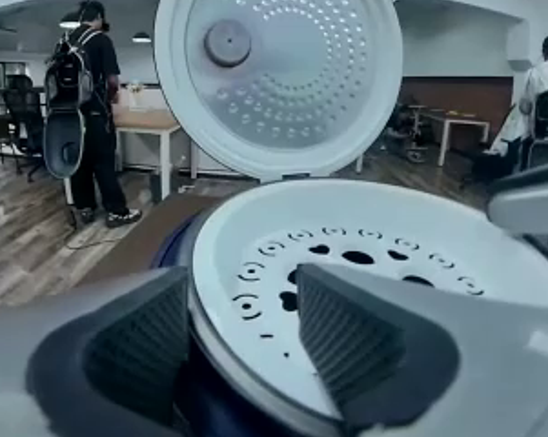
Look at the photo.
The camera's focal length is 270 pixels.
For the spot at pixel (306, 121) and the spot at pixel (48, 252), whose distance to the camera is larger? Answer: The spot at pixel (48, 252)
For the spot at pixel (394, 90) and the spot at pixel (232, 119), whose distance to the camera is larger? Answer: The spot at pixel (394, 90)
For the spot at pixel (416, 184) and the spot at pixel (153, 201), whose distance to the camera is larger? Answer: The spot at pixel (416, 184)
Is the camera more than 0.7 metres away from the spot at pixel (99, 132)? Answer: Yes
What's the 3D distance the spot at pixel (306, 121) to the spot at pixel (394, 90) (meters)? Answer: Roughly 0.11 metres
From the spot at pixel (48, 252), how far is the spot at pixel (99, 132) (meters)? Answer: Roughly 0.89 metres
